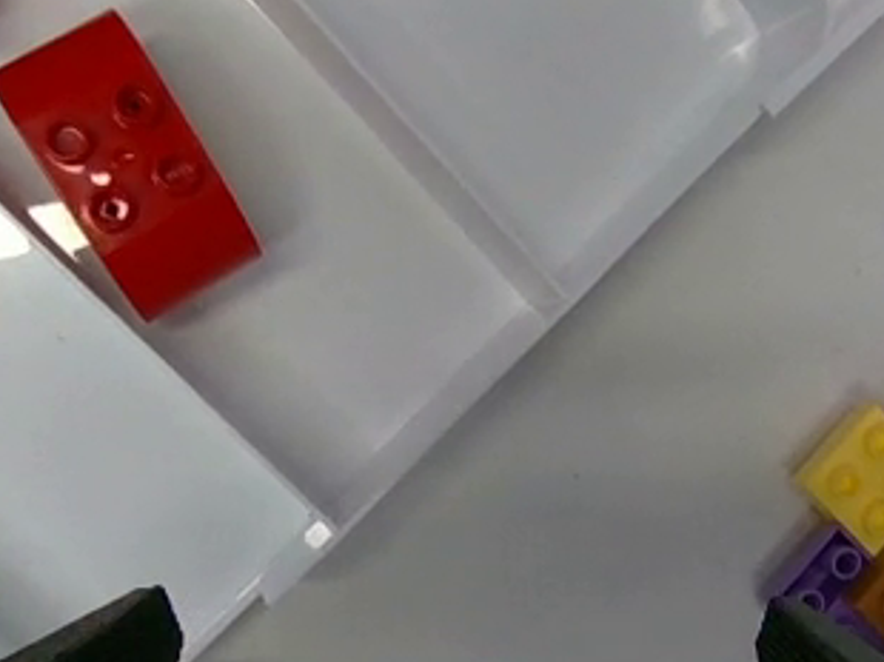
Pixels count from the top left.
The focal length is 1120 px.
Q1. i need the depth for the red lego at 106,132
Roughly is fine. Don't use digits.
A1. twenty-four centimetres

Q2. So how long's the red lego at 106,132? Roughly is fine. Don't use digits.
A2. six centimetres

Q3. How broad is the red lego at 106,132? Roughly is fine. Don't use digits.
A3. three centimetres

